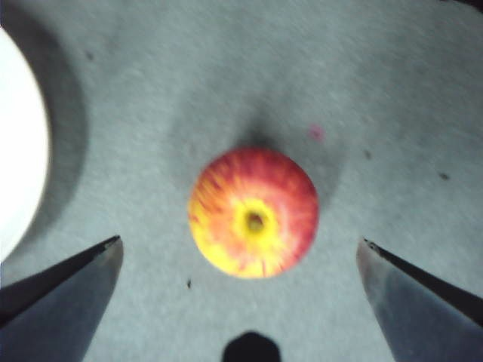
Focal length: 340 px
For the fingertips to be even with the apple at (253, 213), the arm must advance 3.8 centimetres.
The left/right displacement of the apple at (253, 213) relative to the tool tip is 0.3 centimetres right.
